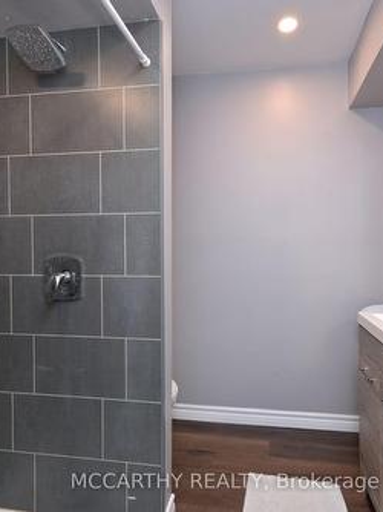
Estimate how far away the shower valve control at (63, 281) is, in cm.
147.3
